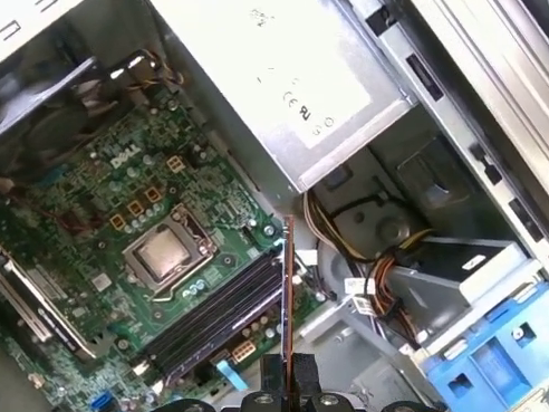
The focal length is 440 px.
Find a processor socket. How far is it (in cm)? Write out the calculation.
Pixel: (174, 248)
Edge pixels: (138, 279), (200, 226)
Size in the image = √((200 - 138)² + (279 - 226)²) = 82 px
Physical size ≈ 6.8 cm
Distance from the camera = focal length × physical size / size in the image = 440 × 6.8 / 82 = 36.5 cm
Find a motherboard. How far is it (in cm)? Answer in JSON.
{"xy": [124, 274], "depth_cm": 37.3}
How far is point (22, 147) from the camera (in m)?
0.260
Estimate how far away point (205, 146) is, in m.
0.369
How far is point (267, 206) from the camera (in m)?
0.385
